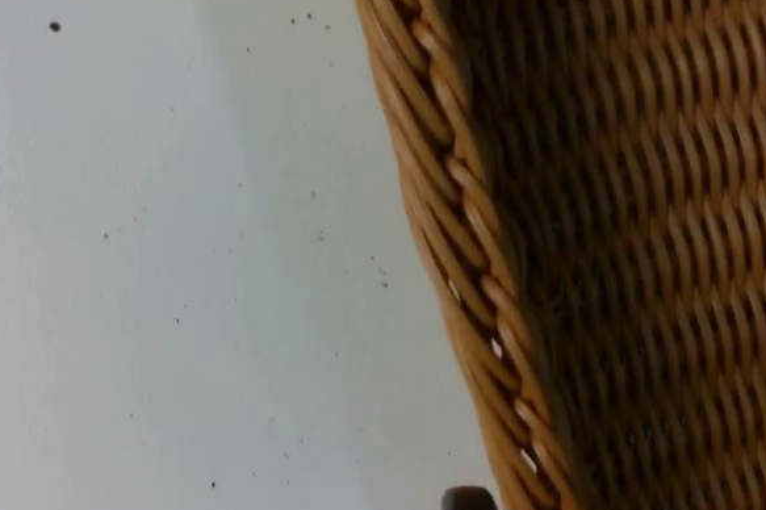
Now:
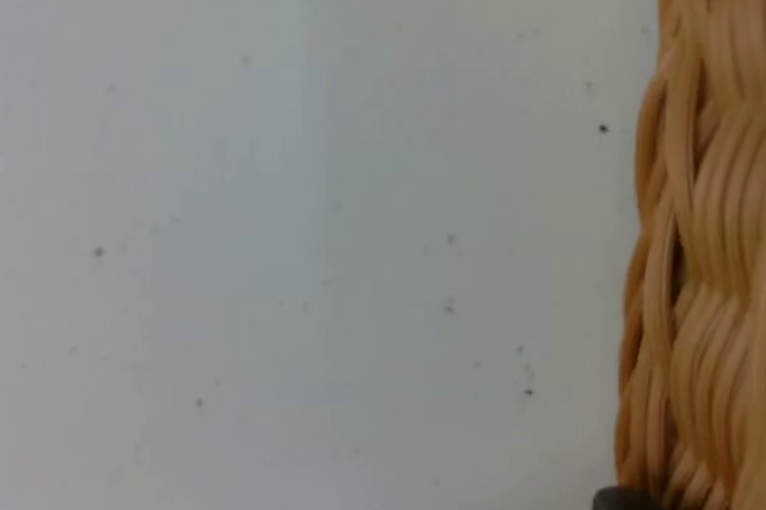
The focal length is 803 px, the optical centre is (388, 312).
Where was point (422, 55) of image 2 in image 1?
[266, 83]
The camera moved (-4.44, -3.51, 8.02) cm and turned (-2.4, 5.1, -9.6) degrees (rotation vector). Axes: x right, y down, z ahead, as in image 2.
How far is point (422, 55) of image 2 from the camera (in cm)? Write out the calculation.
In image 1: (266, 83)
Lens distortion: small
With the camera's turn undone = (266, 83) rotated by (2.4, -5.1, 9.6) degrees = (234, 19)
Disparity in x = 234 − 422 = -188 px
Pixels from centre = 234 − 388 = -154 px
Depth = (focal length × move right − pixels from centre × move ahead) ÷ disparity = (803 × (-4.44) − (-154) × 8.02) ÷ (-188) = (-3565.32 − (-1235.08)) ÷ (-188) = -2330.24 ÷ (-188) = 12.4 cm
